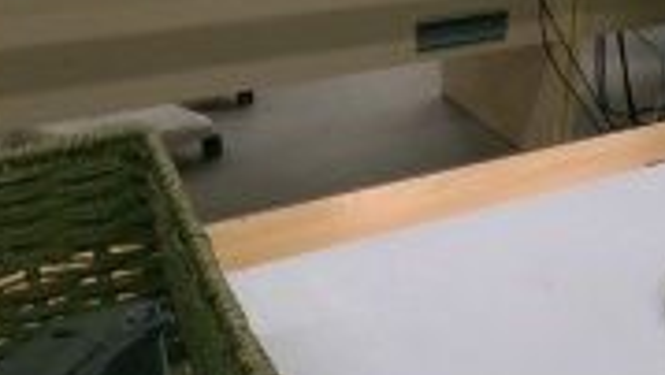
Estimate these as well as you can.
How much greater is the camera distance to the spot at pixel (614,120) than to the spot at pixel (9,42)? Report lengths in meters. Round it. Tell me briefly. It's 0.5 m farther away.
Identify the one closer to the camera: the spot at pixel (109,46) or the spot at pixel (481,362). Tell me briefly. The spot at pixel (481,362) is closest.
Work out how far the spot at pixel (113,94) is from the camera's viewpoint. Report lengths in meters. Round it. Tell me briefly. The spot at pixel (113,94) sits about 1.5 m away.
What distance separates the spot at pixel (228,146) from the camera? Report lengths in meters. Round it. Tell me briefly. 2.1 m.
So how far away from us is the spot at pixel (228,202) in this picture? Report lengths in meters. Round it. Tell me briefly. 1.8 m or so.
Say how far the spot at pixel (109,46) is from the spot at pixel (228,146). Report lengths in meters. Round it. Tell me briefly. Looks like 0.7 m.
